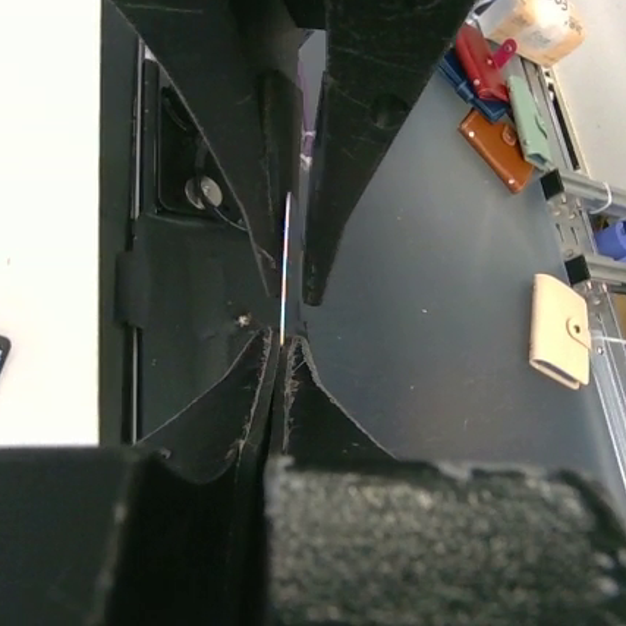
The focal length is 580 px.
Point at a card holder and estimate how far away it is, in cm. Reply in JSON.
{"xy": [494, 141], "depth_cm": 68.4}
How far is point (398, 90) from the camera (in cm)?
10.6
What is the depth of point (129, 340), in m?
0.39
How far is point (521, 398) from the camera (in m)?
0.56
